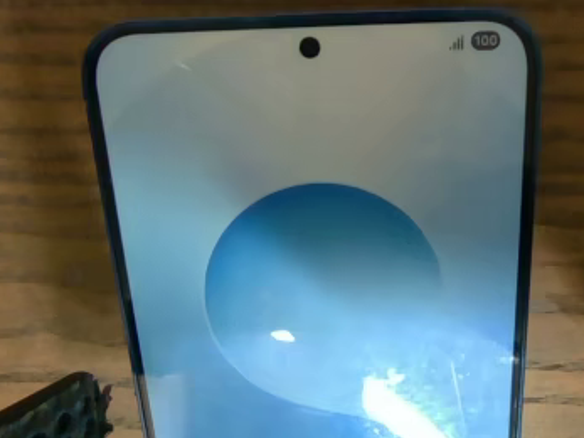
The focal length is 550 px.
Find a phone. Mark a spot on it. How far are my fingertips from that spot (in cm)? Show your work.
Where the fingertips would meet: pixel (355, 406), depth ≈ 9.5 cm
Phone: pixel (313, 138), depth ≈ 9.1 cm
Ahead = object depth - fingertip depth = 9.1 - 9.5 = -0.4 cm
Right of the fingertips ≈ -0.7 cm
Down from the fingertips ≈ -4.6 cm
Straight-line distance = √(ahead² + right² + down²) = √((-0.4)² + (-0.7)² + (-4.6)²) = 4.7 cm
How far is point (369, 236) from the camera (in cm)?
9.6
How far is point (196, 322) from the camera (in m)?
0.099
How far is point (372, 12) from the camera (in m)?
0.091
